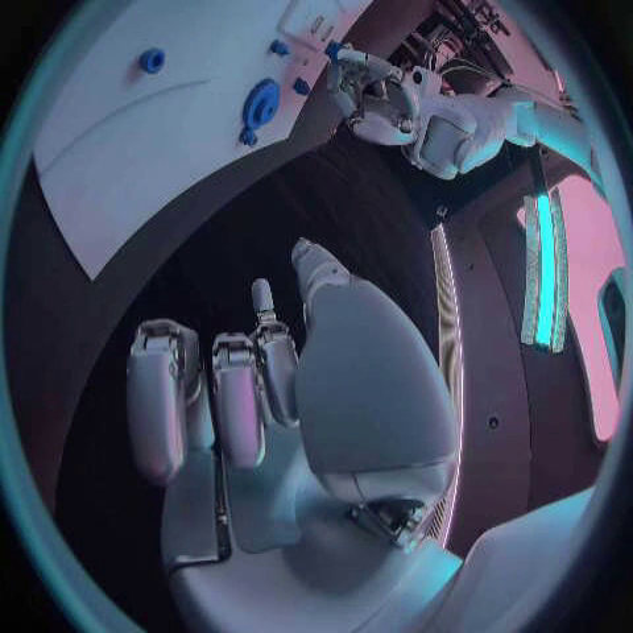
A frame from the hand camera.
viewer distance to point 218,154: 17.8 cm.
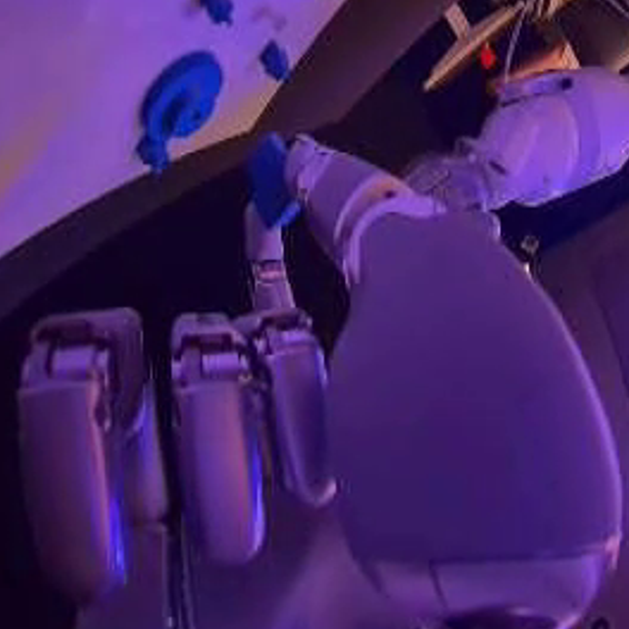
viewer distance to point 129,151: 20.1 cm.
